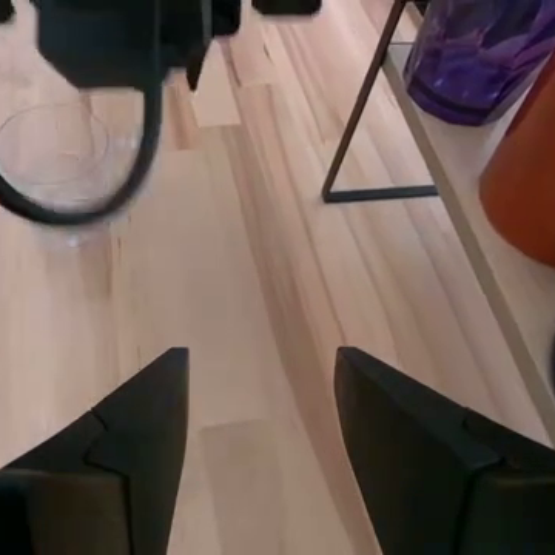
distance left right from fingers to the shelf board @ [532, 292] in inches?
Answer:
Right by 5.1 inches
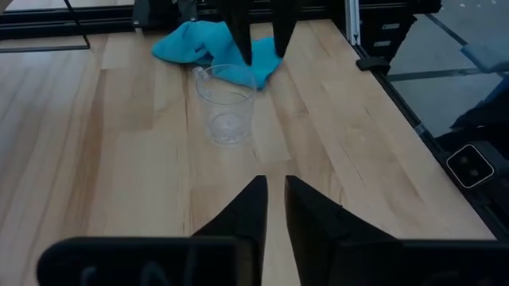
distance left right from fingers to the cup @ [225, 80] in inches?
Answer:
Left by 2.5 inches
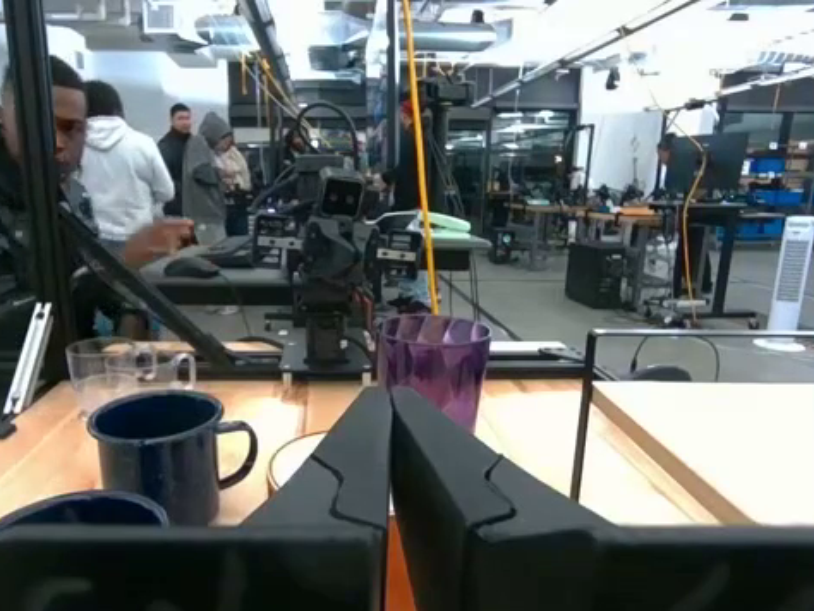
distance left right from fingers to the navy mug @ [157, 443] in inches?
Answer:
Left by 5.6 inches
